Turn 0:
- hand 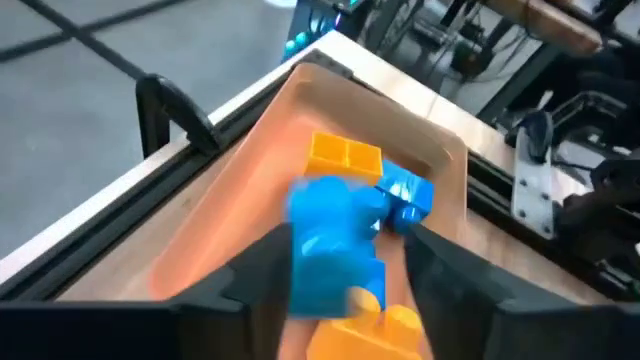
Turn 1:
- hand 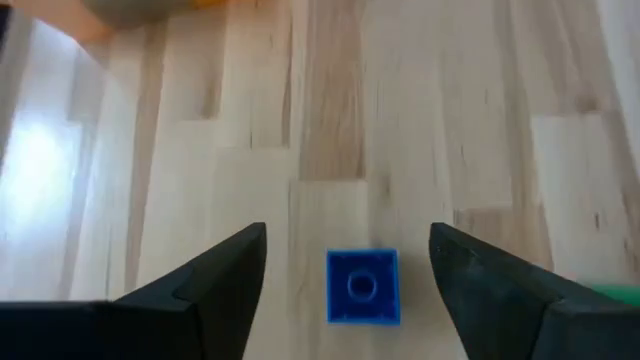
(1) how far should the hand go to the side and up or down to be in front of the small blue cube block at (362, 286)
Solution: 0.8 centimeters right; 3.8 centimeters down
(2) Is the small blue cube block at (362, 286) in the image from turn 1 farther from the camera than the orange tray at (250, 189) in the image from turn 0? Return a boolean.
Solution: False
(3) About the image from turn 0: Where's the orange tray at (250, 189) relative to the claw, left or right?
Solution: Left
